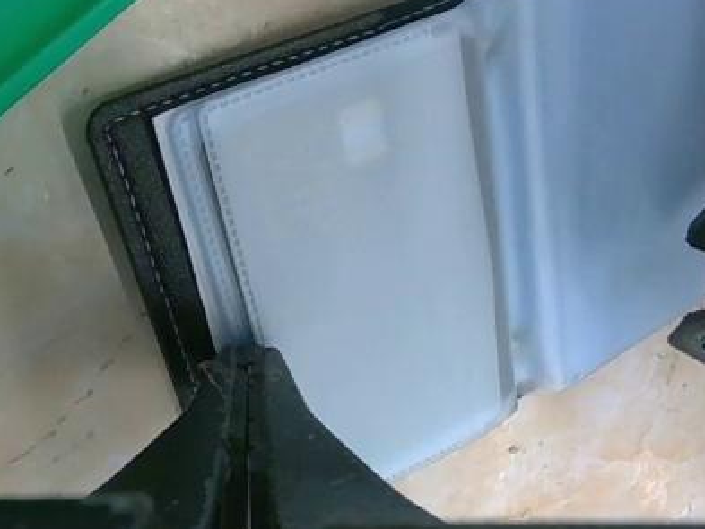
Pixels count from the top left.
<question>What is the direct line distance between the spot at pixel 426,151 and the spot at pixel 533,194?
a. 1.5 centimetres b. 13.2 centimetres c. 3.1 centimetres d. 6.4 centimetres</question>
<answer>c</answer>
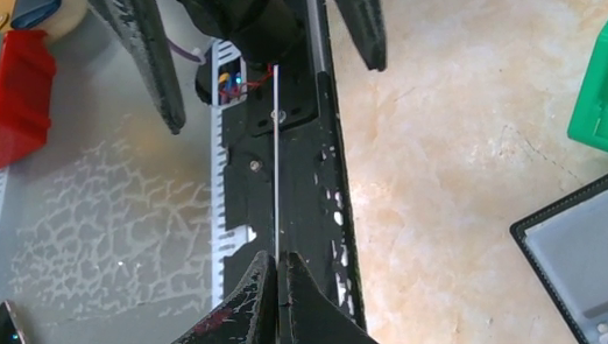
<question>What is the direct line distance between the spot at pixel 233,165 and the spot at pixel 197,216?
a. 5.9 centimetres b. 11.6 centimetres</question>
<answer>a</answer>
